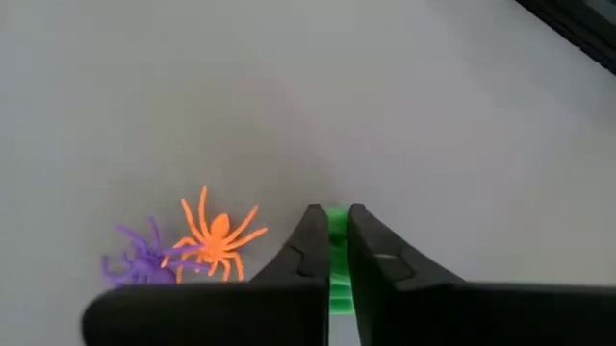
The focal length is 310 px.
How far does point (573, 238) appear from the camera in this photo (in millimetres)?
132

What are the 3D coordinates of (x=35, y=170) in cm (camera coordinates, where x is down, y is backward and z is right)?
(0.0, -10.0, -8.8)

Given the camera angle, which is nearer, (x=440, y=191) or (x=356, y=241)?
(x=356, y=241)

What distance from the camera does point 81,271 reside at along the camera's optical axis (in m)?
0.102

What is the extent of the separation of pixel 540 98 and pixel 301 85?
103mm

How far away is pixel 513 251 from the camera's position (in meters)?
0.128

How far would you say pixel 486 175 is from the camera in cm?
12.7

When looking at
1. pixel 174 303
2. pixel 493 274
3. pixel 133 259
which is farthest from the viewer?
pixel 493 274

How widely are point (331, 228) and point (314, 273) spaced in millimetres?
30

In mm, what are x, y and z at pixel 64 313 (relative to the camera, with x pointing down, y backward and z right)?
(47, -100, -79)

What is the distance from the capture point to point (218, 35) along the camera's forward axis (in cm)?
11.1

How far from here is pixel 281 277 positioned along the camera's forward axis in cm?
6.0

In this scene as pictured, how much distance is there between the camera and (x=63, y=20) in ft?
0.338

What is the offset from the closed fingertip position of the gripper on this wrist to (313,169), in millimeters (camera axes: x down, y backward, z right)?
(-19, -6, -9)

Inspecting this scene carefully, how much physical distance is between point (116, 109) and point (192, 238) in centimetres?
5.1

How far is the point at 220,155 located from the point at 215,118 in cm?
1.3

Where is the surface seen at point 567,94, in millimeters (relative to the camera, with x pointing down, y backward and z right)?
(-33, -134, 112)

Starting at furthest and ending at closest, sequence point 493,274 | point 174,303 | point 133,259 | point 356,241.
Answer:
1. point 493,274
2. point 133,259
3. point 356,241
4. point 174,303

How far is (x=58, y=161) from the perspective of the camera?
10.1 cm

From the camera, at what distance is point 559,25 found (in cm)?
13.2

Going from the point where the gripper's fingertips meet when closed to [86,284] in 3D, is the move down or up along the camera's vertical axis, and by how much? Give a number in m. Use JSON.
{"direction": "down", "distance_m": 0.019}

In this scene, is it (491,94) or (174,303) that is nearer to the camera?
(174,303)

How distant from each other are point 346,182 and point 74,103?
9.7 centimetres

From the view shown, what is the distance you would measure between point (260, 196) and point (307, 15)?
69 mm

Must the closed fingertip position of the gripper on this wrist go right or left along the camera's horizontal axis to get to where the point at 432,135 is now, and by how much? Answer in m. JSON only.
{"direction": "right", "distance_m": 0.039}

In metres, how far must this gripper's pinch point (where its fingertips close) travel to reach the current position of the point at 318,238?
0.032
